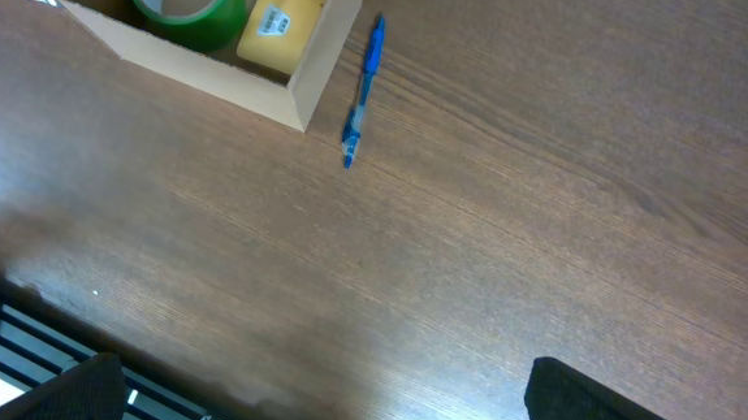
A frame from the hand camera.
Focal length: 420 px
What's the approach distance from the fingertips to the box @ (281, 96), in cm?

24.5

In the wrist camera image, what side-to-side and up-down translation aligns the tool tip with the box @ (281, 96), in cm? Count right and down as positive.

-3.6, -2.5

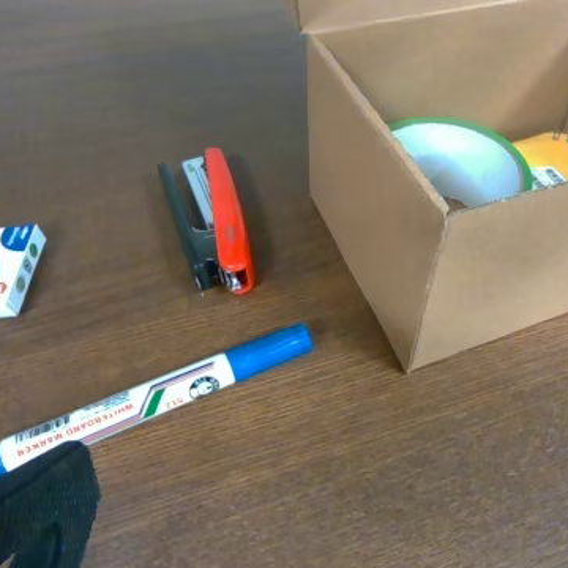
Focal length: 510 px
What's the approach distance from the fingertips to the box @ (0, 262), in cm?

16.2

